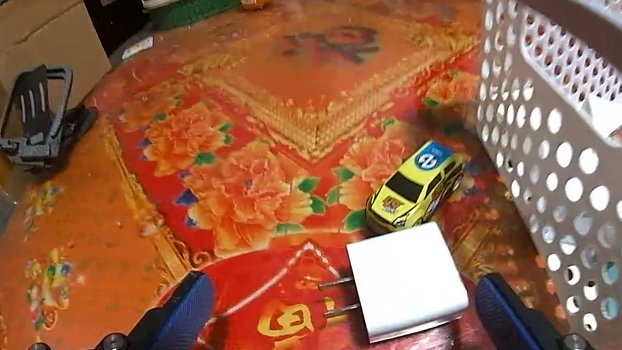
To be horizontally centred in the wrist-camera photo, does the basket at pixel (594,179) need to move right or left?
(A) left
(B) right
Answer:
A
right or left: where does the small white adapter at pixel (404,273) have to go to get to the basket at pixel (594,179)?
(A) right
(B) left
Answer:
A
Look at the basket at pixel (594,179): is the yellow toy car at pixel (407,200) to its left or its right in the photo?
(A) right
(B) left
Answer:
B
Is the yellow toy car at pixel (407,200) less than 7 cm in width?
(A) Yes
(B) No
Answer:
A
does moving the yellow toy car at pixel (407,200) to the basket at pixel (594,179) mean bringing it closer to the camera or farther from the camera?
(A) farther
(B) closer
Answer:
B
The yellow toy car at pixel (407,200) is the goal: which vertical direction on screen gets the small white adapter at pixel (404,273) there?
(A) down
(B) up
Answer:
B
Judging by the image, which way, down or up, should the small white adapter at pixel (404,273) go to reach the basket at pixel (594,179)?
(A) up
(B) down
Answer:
A
